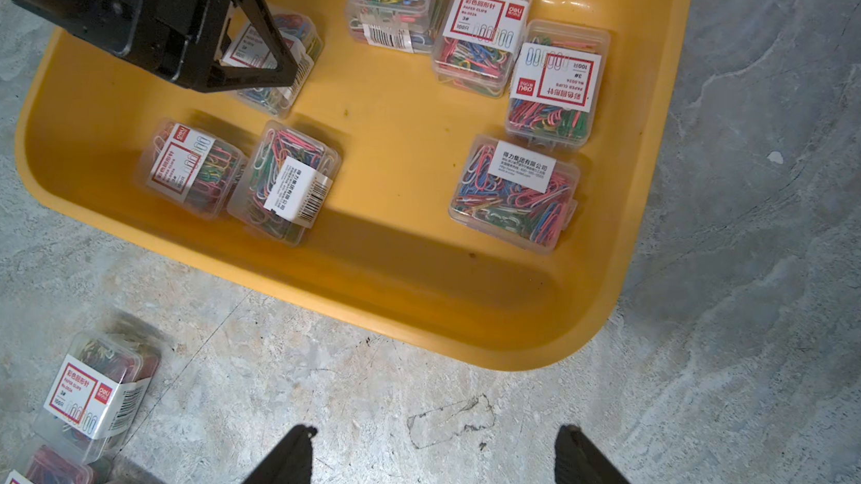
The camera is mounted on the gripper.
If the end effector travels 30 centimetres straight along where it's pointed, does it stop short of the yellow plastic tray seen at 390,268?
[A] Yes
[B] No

[B]

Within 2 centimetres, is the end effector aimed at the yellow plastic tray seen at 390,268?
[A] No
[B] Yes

[A]

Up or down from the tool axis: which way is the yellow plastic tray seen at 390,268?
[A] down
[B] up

[A]

